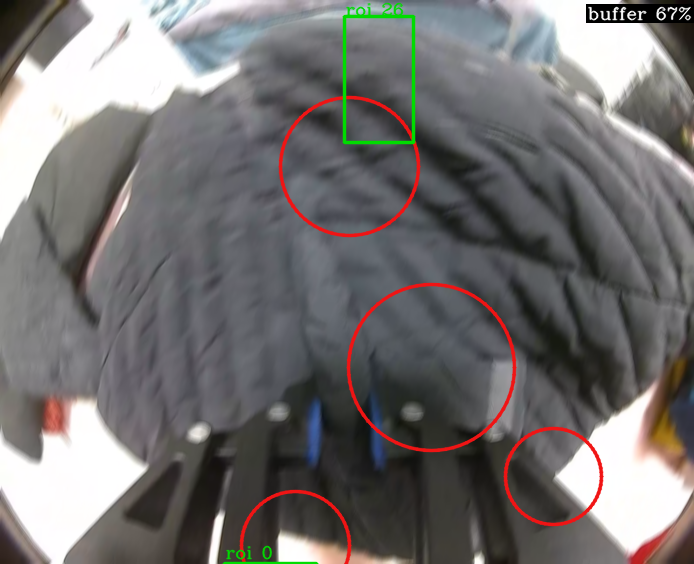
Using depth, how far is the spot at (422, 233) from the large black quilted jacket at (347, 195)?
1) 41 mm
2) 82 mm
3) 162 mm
1) 41 mm
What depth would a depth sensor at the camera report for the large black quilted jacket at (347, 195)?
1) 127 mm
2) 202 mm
1) 127 mm
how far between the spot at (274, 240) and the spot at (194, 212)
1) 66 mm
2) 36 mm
1) 66 mm
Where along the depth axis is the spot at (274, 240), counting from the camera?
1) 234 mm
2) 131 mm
2) 131 mm
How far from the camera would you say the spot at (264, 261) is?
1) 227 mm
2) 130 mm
2) 130 mm
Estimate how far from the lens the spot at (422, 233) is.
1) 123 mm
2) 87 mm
1) 123 mm
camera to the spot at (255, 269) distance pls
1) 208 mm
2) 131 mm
2) 131 mm
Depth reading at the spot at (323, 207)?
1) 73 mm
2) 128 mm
2) 128 mm
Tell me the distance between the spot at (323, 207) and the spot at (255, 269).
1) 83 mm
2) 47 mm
2) 47 mm
